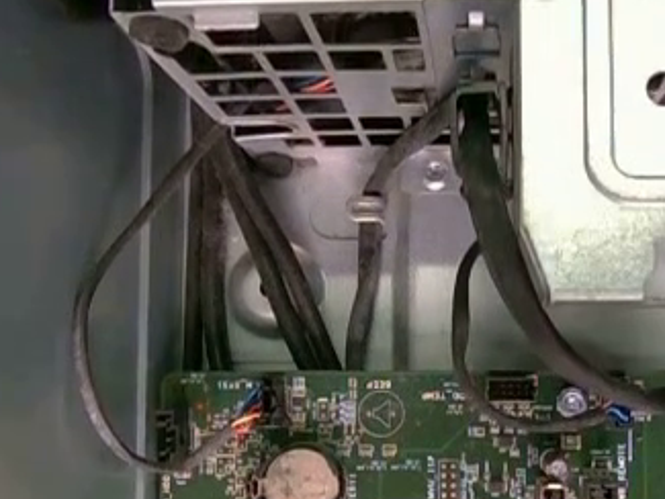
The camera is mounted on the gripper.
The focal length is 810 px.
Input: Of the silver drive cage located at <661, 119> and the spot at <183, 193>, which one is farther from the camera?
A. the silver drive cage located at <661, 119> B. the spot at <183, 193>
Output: B
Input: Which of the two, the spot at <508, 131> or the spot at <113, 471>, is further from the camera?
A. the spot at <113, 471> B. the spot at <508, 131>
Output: A
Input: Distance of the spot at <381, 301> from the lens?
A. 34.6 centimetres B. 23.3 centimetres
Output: B
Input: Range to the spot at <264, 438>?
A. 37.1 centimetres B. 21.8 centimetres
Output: B
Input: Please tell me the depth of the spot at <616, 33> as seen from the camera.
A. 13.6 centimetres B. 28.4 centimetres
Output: A
